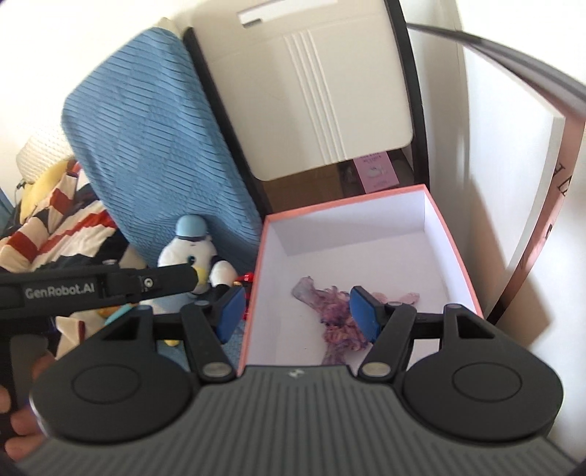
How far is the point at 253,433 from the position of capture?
40 millimetres

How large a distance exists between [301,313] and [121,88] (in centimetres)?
49.8

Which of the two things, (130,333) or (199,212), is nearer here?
(130,333)

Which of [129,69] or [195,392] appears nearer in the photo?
[195,392]

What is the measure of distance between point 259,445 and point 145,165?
1.579ft

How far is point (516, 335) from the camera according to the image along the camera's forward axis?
1.089 ft

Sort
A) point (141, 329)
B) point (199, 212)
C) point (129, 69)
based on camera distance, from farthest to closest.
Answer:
1. point (199, 212)
2. point (129, 69)
3. point (141, 329)

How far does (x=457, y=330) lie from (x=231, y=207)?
1.395ft

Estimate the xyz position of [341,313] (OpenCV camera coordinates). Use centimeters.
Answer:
(6.2, 10.8, 38.7)

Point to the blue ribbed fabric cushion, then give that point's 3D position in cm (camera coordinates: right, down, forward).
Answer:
(154, 147), at (-24.3, -15.5, 38.8)

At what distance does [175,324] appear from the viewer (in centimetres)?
8.5

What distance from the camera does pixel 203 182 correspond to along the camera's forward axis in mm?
432

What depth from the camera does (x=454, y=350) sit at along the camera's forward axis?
0.060 m

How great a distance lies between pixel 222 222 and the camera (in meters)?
0.480

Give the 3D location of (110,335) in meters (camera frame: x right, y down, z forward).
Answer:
(-0.059, 0.030, 0.066)

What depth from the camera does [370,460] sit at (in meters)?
0.034

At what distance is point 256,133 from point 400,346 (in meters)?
0.449

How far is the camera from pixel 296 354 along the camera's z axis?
0.403 metres
